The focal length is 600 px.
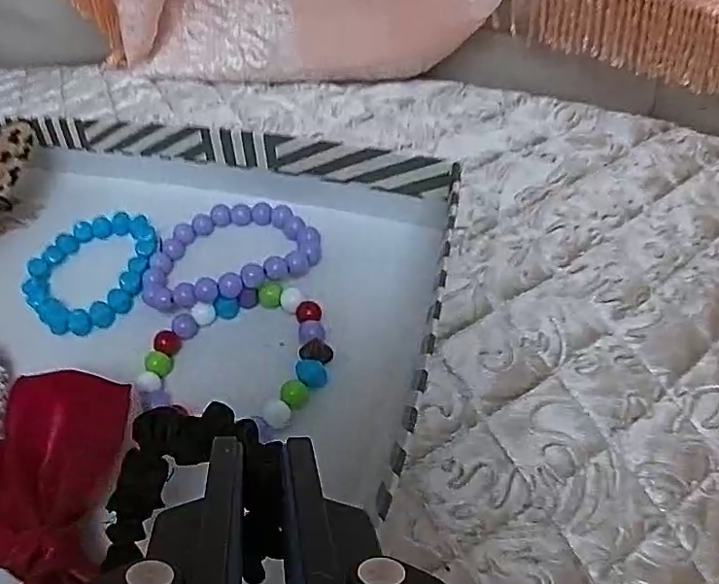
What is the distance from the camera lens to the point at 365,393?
0.661 ft

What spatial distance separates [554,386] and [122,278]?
172mm

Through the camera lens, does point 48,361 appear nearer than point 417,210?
Yes

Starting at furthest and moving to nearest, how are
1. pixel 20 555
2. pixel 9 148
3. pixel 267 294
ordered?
pixel 9 148 → pixel 267 294 → pixel 20 555

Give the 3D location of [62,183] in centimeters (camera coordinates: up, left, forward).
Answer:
(5.8, 15.3, 28.2)

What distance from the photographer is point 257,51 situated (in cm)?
33.5

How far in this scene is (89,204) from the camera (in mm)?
270

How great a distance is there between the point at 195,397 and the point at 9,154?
0.542 feet

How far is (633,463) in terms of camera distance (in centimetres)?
18.6

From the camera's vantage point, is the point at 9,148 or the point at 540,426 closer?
the point at 540,426

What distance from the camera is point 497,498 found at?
180mm

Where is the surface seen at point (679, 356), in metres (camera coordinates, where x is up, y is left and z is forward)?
(-0.024, -0.127, 0.212)

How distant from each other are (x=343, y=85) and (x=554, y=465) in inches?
9.76

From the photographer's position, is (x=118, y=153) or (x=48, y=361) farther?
(x=118, y=153)

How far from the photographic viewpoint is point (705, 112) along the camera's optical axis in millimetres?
297

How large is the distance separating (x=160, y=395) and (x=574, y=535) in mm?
147

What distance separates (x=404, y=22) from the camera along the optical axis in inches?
11.88

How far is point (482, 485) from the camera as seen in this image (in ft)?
0.60

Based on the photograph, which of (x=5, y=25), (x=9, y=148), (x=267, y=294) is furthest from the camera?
(x=5, y=25)

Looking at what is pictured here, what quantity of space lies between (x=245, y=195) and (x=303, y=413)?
0.11m

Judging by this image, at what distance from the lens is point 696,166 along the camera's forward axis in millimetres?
286

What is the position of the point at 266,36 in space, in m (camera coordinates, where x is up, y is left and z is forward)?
(0.151, 0.050, 0.329)

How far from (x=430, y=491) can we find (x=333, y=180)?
0.13 m
